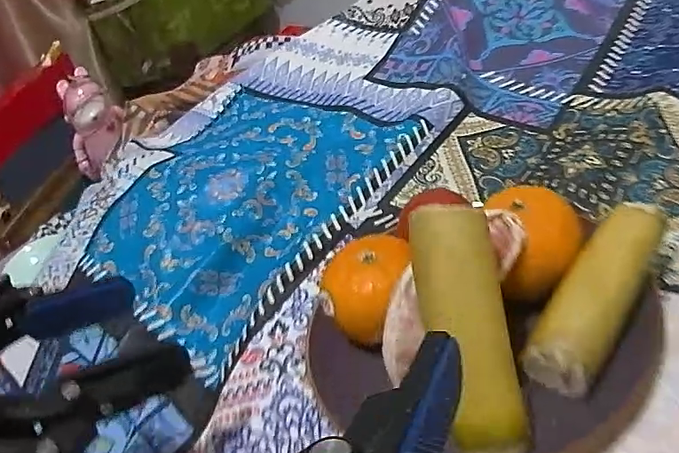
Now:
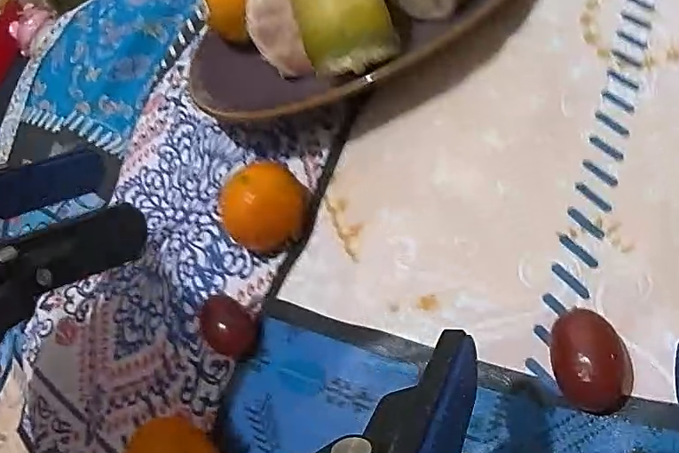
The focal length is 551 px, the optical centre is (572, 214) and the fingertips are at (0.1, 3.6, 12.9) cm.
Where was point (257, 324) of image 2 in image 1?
out of view
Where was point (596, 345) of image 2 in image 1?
out of view
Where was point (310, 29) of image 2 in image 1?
[457, 423]
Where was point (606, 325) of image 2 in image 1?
out of view
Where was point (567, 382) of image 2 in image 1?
out of view
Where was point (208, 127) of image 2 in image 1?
[316, 412]
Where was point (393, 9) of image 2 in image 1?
[526, 390]
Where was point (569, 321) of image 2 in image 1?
out of view
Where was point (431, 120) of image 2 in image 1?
out of view
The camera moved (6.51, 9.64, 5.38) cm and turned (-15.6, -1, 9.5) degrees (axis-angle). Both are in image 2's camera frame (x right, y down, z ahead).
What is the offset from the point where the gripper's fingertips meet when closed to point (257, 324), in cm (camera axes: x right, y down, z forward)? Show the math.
Match in image 1: out of view, so can't triangulate
Depth ≈ 16.7 cm
Right of the camera ≈ -11.0 cm
Down from the camera ≈ 3.8 cm
Offset = (right, down, depth) - fingertips = (-11.0, 3.8, 16.7) - (0.1, 3.6, 12.9) = (-11.1, 0.2, 3.8) cm
Would closing now pinch that exact spot? no
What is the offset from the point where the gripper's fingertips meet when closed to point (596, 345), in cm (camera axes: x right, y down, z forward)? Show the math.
Match in image 1: out of view, so can't triangulate
Depth ≈ 13.8 cm
Right of the camera = (x - centre x) × depth / focal length = (596 - 572) × 13.8 / 551 = 0.6 cm
Down from the camera = (y - centre y) × depth / focal length = (345 - 214) × 13.8 / 551 = 3.3 cm
Offset = (right, down, depth) - fingertips = (0.6, 3.3, 13.8) - (0.1, 3.6, 12.9) = (0.5, -0.3, 0.9) cm
Would closing now pinch that exact spot? maybe
